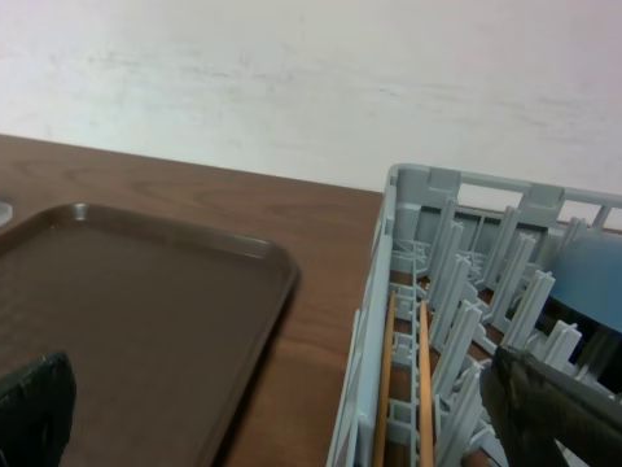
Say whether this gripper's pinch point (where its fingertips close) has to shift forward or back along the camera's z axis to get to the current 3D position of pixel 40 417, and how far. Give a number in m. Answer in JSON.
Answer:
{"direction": "back", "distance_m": 0.017}

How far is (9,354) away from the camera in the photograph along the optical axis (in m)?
0.288

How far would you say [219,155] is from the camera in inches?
24.69

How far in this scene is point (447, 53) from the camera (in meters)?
0.517

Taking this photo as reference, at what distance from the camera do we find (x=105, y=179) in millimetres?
562

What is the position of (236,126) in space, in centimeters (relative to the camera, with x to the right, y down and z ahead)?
(-10.9, -15.5, 60.2)

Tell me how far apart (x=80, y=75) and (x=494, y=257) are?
0.613m

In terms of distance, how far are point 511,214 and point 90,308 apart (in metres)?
0.402

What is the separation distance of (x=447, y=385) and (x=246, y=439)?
13.7cm

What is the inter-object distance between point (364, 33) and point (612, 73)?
11.02 inches

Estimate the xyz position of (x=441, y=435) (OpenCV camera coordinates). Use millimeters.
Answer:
(76, 118, 254)

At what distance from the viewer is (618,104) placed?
0.514 m

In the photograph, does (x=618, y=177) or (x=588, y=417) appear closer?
(x=588, y=417)

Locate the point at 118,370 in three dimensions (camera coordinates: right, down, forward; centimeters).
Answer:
(-13.9, 9.9, 29.1)

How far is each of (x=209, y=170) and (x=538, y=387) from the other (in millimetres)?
590

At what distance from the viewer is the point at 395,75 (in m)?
0.537

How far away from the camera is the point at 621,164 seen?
1.781 feet

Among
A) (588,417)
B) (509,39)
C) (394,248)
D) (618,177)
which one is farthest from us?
(618,177)

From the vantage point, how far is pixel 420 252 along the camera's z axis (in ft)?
1.481

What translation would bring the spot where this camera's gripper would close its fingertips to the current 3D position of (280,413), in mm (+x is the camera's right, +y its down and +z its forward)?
(-12, 87, 188)

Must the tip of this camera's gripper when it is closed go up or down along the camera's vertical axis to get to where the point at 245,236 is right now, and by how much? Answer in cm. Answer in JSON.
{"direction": "up", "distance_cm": 3.1}

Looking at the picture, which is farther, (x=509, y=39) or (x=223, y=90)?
(x=223, y=90)

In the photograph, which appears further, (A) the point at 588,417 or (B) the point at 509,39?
(B) the point at 509,39

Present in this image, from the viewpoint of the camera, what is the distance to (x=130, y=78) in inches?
23.32

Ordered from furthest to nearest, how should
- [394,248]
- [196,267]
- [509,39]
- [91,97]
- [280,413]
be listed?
[91,97], [509,39], [394,248], [196,267], [280,413]

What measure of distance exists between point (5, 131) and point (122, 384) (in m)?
0.623

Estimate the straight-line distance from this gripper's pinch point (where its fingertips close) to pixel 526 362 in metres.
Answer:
0.052
